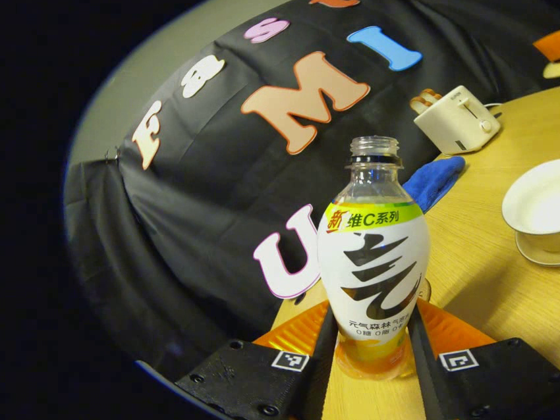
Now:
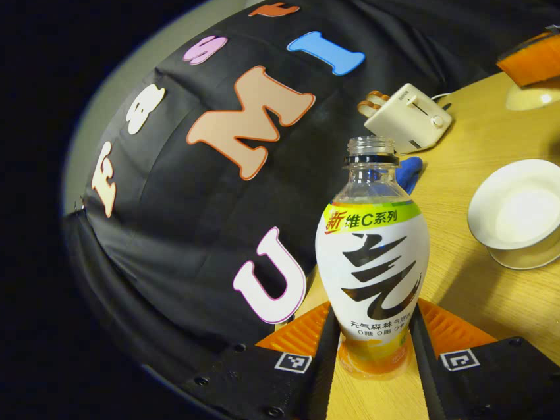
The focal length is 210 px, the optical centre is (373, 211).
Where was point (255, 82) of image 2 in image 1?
[314, 66]
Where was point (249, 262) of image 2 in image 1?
[275, 234]
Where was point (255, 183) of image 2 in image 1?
[300, 159]
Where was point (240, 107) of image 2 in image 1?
[297, 87]
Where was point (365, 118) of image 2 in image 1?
[415, 113]
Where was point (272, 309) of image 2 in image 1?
[286, 283]
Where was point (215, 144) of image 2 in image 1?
[267, 116]
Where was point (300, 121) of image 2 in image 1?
[352, 107]
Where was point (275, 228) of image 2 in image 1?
[309, 206]
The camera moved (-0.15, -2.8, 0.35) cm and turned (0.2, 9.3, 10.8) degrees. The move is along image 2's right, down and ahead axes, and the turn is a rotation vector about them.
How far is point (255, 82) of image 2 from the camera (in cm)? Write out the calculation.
Match in image 1: (314, 66)
Lens distortion: too large to triangulate
Depth ≈ 51.3 cm
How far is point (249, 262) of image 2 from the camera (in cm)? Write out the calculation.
Match in image 1: (275, 234)
Lens distortion: too large to triangulate
Depth ≈ 59.1 cm
